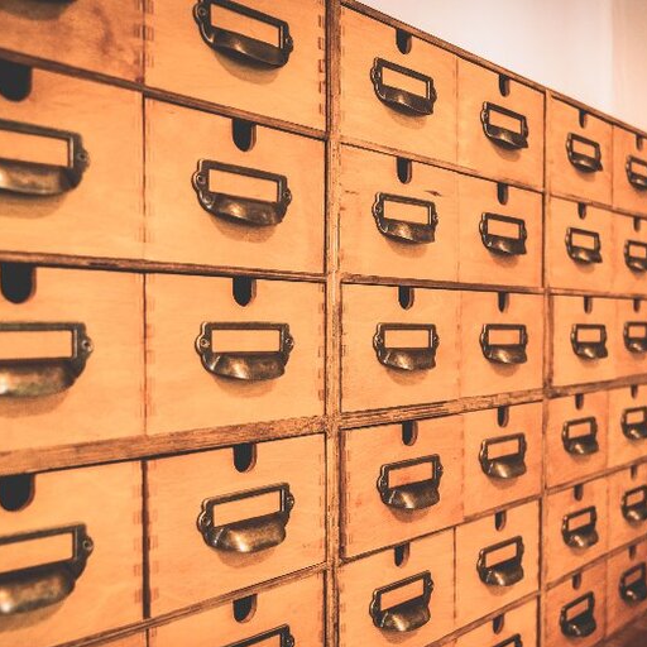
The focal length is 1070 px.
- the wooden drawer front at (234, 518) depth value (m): 0.830
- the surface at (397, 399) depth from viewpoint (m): 0.940
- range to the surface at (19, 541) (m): 0.734
